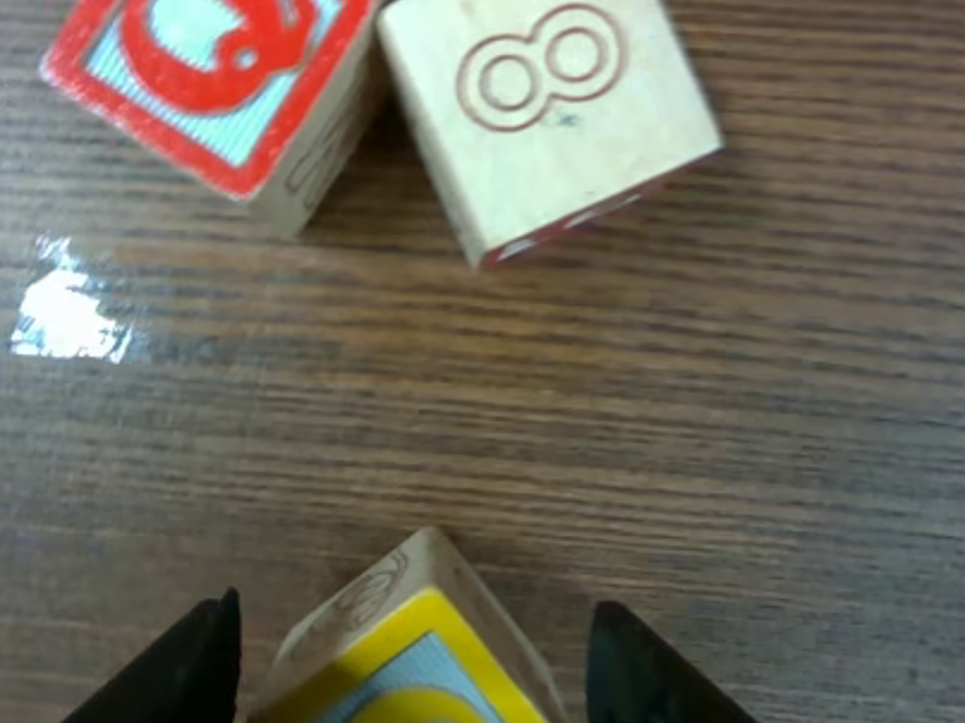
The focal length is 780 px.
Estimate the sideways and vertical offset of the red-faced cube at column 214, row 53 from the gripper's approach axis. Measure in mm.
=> 22 millimetres to the left, 65 millimetres up
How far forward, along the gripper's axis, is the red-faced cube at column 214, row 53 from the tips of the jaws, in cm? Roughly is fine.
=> 2 centimetres
